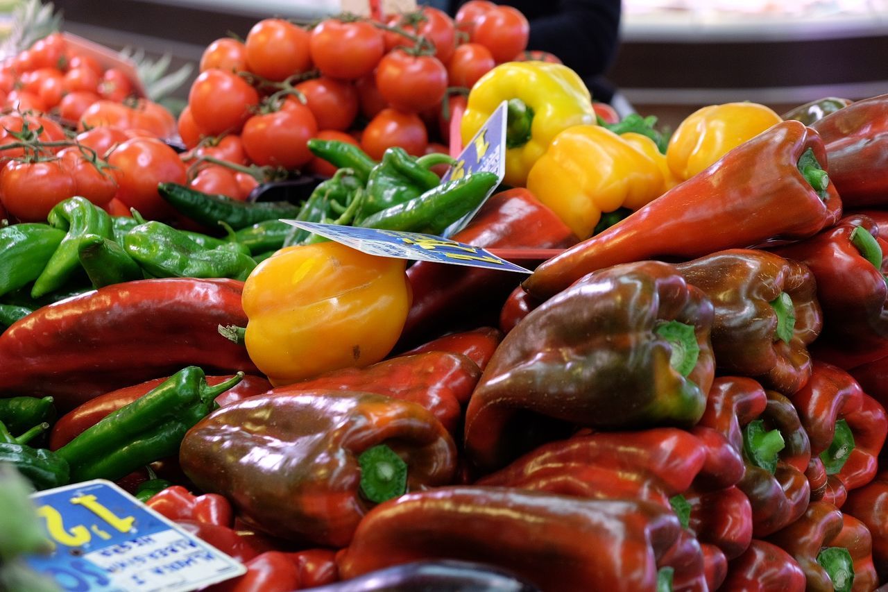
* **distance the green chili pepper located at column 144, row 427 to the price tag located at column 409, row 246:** 167 millimetres
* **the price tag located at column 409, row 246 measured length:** 130 millimetres
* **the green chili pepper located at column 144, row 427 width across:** 32 millimetres
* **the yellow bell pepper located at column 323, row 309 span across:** 90 millimetres
